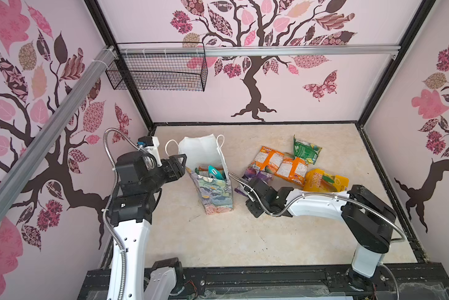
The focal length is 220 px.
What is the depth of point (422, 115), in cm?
86.2
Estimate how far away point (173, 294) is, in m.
0.72
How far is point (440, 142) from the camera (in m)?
0.78
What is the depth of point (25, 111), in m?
0.56
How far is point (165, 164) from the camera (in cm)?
62.3
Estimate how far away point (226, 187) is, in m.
0.74
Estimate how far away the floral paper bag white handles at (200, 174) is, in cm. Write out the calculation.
Endpoints: (193, 135), (207, 213)
Physical size ≈ 31.5 cm
Size in pixels = √((207 - 193)² + (213 - 135)²) = 79 px
Distance = focal length × physical size / size in pixels = 220 × 31.5 / 79 = 87.7 cm
